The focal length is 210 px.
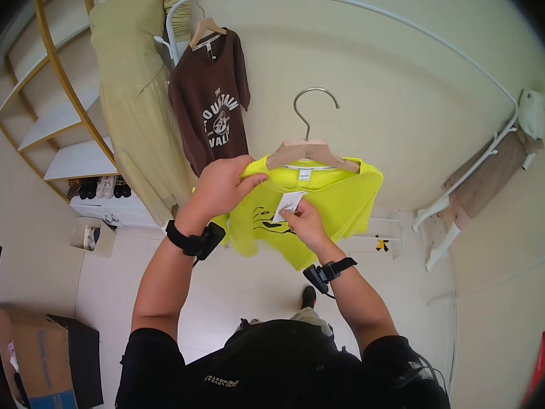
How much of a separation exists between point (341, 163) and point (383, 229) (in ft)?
4.902

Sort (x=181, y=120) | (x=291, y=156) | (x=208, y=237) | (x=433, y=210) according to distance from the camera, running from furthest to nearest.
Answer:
(x=433, y=210) → (x=181, y=120) → (x=208, y=237) → (x=291, y=156)

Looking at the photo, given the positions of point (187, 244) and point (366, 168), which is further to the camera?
point (366, 168)

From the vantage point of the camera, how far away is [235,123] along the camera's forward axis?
814 mm

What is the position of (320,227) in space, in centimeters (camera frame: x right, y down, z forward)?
(9.9, 4.7, 43.1)

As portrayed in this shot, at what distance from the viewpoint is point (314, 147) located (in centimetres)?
28.6

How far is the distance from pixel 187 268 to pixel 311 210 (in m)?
0.271

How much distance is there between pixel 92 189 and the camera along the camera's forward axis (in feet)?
3.704

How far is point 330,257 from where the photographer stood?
1.324 ft

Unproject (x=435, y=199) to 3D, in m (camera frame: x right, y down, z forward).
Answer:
(1.361, -0.050, 1.364)

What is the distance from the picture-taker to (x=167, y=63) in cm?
56.0

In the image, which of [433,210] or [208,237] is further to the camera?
[433,210]

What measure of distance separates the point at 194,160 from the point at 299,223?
0.374m

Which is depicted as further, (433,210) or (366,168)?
(433,210)

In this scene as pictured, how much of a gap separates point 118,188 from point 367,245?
1927 millimetres

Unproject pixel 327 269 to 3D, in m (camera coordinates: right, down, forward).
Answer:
(0.114, 0.134, 0.411)

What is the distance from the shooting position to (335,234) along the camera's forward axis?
57.6 cm

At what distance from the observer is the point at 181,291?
313 millimetres

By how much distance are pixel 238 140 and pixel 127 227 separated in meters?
1.318

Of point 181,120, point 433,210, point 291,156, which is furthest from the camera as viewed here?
point 433,210

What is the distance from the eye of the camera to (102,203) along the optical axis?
3.793 feet

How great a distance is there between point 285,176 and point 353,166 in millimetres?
121

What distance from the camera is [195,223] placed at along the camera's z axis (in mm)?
299
